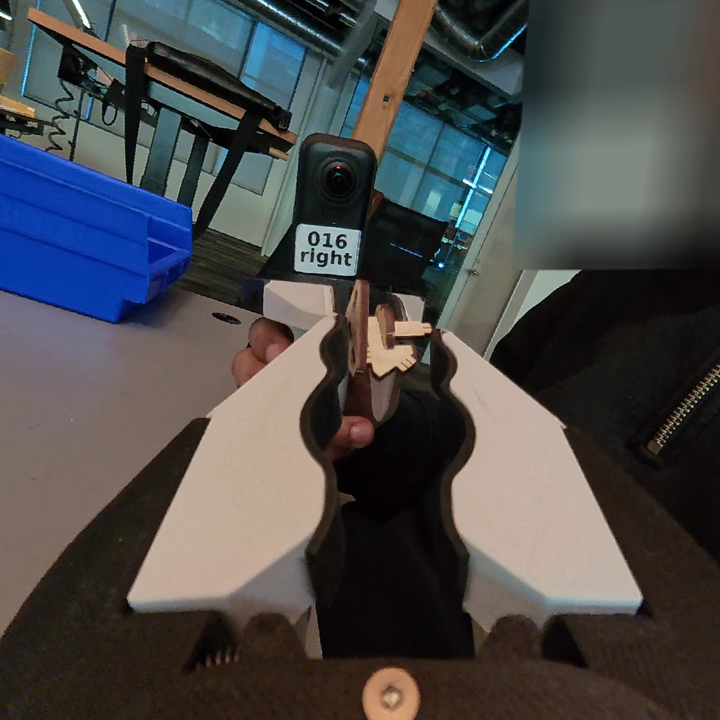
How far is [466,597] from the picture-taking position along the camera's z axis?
7.4cm

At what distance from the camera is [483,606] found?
70 mm

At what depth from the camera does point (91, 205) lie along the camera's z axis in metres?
0.40

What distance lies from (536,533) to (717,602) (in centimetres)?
2.4

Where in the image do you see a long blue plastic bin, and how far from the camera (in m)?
[15, 199], 0.395 m

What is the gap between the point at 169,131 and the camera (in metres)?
1.61

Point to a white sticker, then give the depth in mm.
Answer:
(328,250), 303 mm

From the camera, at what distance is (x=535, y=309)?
1.291 ft

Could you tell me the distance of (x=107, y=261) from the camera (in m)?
0.42

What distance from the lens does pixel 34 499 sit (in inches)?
8.56

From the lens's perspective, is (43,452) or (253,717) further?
(43,452)

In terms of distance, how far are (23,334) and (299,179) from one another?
0.770ft

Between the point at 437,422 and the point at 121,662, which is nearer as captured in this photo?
the point at 121,662

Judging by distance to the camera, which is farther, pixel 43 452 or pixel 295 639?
pixel 43 452

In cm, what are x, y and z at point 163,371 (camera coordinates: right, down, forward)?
(-15.0, 1.1, 39.0)

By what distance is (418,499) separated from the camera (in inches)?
12.14

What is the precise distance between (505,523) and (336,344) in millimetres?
68

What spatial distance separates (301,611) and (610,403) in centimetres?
21.7

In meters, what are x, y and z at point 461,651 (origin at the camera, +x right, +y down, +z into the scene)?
(0.042, 0.119, 0.187)
